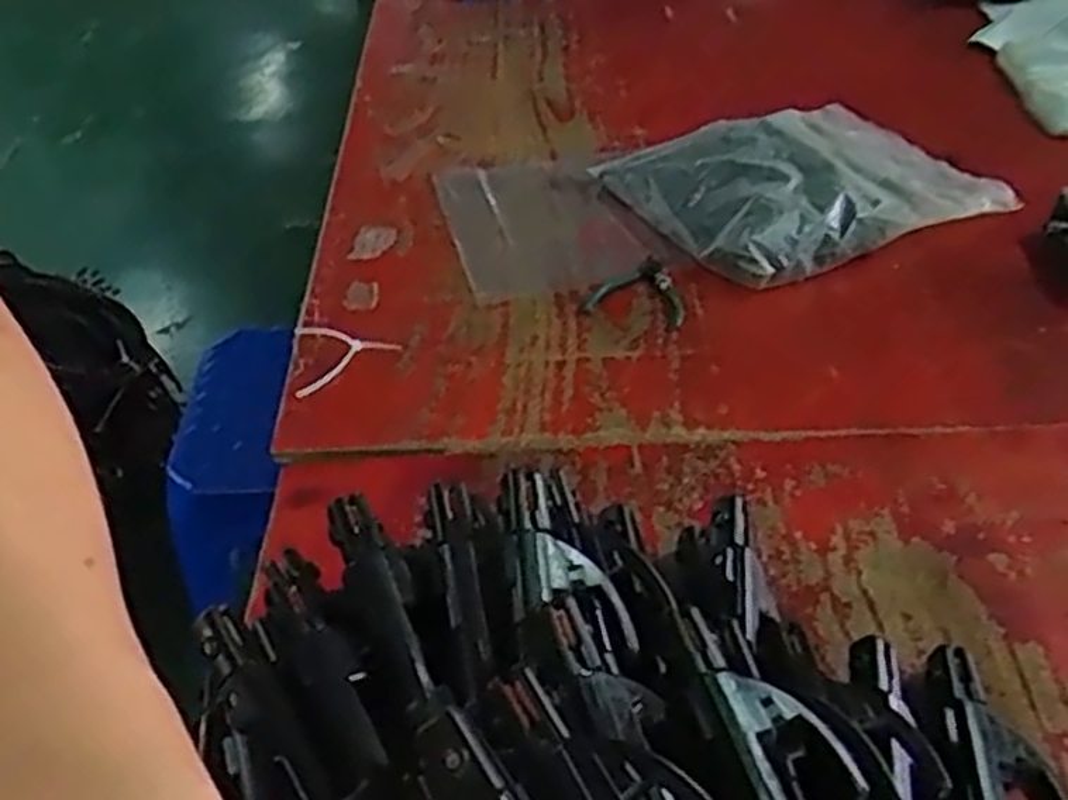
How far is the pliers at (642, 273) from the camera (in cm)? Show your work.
Edges: (584, 299), (684, 319)
True size parallel to the image plane: about 10.3 cm
Apparent size = sqrt((684 - 584)^2 + (319 - 299)^2) = 102 px
Focal length: about 980 px
Depth = focal length * true size / apparent size = 980 * 10.3 / 102 = 99.0 cm
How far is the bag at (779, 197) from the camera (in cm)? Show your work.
Edges: (590, 170), (1020, 206)
True size parallel to the image plane: about 48.8 cm
Apparent size = sqrt((1020 - 590)^2 + (206 - 170)^2) = 432 px
Depth = focal length * true size / apparent size = 980 * 48.8 / 432 = 110.7 cm
